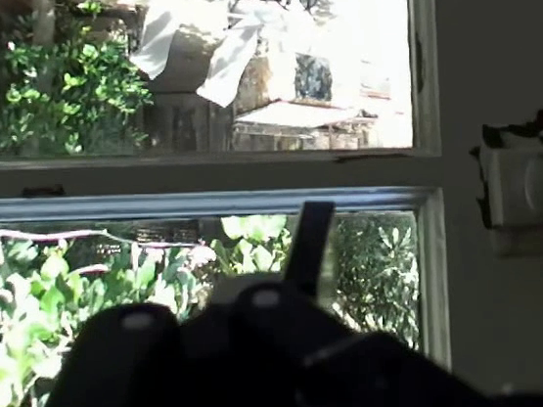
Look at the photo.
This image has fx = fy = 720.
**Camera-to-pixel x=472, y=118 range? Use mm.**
253 mm.

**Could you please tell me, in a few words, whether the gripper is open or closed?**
Hard to tell here

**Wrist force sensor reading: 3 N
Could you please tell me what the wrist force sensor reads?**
The wrist force sensor reads 3 N.

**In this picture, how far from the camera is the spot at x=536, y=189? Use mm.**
235 mm.

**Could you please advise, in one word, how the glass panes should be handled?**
Gently

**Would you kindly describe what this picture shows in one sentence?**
A dark, blurry device is in front of a window with a worn painted frame, with sunlit green plants and hanging white cloth outside.

